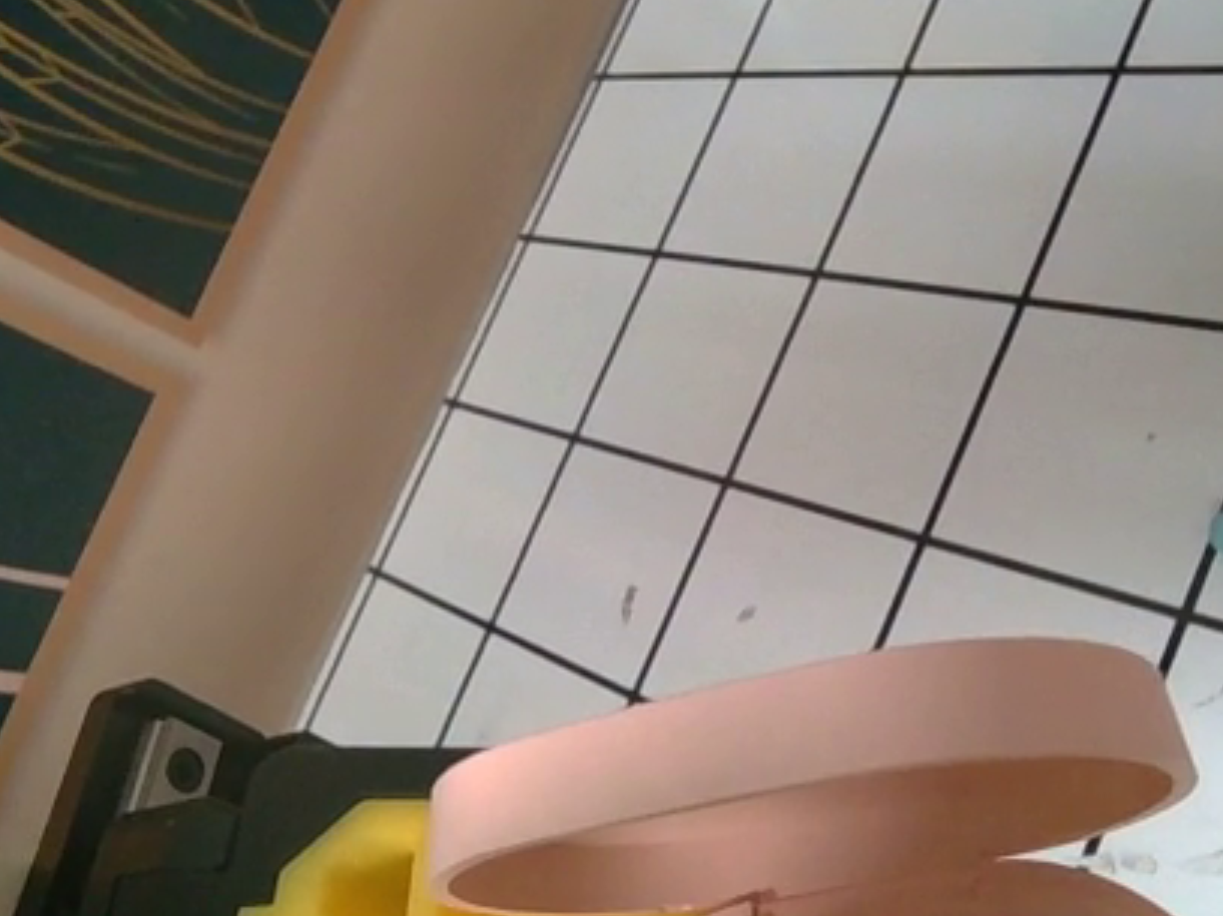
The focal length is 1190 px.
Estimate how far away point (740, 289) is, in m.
0.544
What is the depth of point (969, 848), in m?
0.102
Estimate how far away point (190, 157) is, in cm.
59.9
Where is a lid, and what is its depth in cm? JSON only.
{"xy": [936, 755], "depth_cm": 7.2}
